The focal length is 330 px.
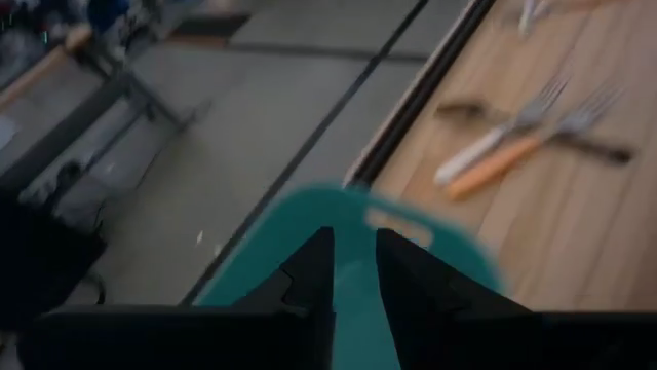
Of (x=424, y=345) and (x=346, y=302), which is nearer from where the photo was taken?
(x=424, y=345)

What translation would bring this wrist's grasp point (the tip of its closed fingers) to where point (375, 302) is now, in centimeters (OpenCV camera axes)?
(3.3, 9.1, 20.9)

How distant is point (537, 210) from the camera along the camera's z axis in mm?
309

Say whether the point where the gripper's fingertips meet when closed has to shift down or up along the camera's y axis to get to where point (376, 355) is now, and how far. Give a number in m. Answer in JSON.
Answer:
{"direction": "down", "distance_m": 0.128}

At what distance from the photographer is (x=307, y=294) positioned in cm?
6.3

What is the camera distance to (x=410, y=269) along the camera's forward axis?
0.075 meters

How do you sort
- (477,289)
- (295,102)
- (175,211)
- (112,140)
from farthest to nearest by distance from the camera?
(112,140)
(295,102)
(175,211)
(477,289)

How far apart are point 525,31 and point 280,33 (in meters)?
2.795

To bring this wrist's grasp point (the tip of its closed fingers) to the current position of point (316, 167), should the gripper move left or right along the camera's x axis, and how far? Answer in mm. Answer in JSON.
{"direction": "left", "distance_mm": 82}

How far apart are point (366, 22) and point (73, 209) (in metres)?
2.543

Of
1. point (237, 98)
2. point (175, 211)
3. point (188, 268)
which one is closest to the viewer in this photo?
point (188, 268)

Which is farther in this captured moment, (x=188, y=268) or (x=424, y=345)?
(x=188, y=268)

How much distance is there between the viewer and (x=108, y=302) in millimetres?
1734

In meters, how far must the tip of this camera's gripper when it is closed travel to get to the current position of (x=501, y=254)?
0.242

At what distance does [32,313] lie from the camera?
1.708 m

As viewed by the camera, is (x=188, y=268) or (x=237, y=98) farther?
(x=237, y=98)

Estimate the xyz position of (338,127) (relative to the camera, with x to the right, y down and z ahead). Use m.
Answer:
(0.042, -0.332, 1.842)

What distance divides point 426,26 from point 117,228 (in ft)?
7.674

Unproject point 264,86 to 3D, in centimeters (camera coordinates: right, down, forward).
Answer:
(-48.9, -74.6, 244.8)

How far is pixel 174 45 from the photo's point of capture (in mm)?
3909

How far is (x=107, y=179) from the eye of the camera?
2.563 meters

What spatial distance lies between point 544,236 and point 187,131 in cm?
261.4

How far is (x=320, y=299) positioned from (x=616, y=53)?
0.478m

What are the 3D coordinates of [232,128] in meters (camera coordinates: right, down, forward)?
(-0.674, -0.406, 2.282)

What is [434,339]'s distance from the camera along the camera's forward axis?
0.211 feet

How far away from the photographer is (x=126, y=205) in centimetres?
223.3

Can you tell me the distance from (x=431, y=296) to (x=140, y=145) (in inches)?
121.87
